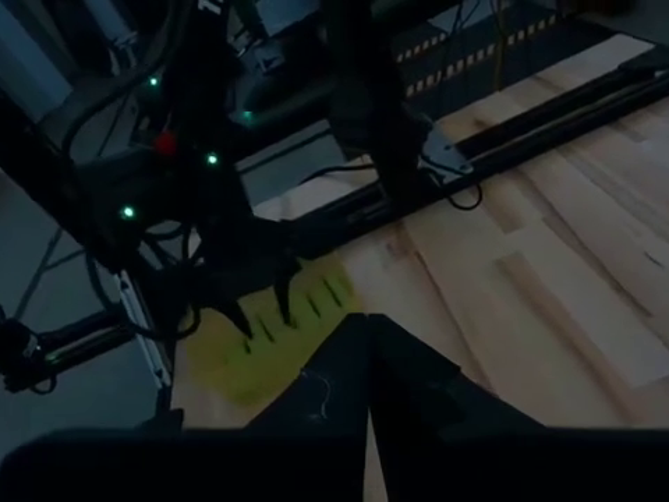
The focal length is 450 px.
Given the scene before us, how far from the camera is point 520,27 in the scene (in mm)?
2782

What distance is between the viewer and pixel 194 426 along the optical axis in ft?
1.589

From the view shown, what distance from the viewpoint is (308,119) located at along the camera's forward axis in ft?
2.748

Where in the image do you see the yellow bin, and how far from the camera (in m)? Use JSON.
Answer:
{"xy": [251, 366], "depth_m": 0.476}

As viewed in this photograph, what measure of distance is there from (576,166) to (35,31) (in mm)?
5869

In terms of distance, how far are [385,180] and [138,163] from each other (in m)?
0.315

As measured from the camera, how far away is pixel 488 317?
44.4cm

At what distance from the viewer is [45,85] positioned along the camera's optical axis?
491.3 centimetres

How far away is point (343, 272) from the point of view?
544 millimetres

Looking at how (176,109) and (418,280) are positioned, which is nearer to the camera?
(176,109)

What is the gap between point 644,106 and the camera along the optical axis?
565mm

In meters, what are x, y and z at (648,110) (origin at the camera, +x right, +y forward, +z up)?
(0.385, 0.559, 0.172)

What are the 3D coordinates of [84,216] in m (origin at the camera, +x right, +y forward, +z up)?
(-0.287, 0.510, 0.039)

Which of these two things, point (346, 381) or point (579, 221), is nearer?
point (346, 381)

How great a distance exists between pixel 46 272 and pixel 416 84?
261.6cm

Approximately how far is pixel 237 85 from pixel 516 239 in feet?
2.424

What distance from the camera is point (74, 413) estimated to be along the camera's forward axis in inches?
72.42
